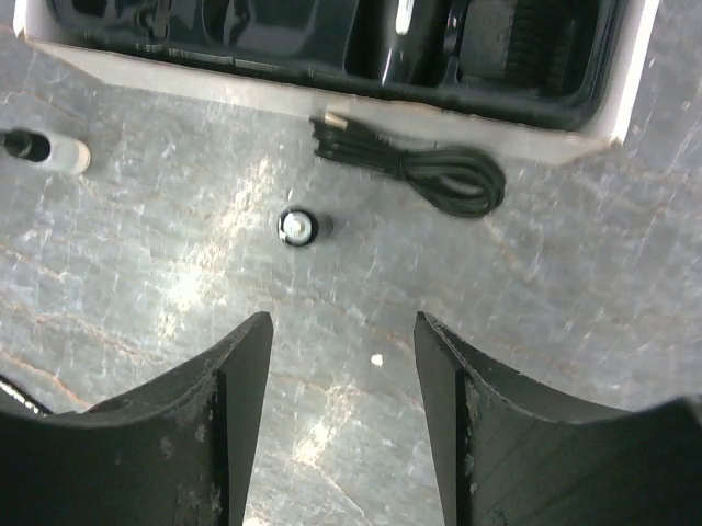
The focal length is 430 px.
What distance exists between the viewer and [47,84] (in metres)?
0.254

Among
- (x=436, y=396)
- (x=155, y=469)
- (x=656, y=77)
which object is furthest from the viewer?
(x=656, y=77)

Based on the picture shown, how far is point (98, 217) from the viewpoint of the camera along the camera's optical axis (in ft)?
0.847

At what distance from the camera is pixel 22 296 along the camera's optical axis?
0.867 ft

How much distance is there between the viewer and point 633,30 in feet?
0.584

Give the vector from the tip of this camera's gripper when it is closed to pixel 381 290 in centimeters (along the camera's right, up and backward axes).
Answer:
(2.1, 0.5, -10.2)

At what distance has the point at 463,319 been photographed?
0.249 metres

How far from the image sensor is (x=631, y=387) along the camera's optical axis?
0.246 metres

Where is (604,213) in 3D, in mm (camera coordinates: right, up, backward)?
(144, 29, -240)

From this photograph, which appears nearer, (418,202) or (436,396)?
(436,396)

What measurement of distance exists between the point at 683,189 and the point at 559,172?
0.069 m

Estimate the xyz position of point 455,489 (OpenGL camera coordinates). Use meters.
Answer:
(0.025, -0.052, -0.098)

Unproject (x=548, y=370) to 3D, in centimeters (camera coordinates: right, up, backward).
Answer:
(11.6, -6.2, -24.8)

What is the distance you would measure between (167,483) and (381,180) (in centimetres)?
20.4

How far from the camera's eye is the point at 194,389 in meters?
0.084

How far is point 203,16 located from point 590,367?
0.901ft

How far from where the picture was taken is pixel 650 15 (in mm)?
177

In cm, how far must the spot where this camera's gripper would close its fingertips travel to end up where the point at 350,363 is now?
11.3

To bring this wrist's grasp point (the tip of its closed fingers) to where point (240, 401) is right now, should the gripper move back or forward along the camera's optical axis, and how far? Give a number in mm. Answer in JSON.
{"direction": "back", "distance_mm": 42}

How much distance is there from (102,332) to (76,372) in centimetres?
3.1

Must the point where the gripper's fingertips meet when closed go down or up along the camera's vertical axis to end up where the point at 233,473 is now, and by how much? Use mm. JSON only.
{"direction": "down", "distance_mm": 29}

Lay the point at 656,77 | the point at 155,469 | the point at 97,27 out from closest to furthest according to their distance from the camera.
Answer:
the point at 155,469, the point at 97,27, the point at 656,77

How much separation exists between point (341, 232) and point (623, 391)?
0.616 feet

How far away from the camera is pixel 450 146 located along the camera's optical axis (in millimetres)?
238

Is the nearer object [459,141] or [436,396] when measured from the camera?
[436,396]

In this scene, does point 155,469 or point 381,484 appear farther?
point 381,484

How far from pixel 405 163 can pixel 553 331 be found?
12.9 centimetres
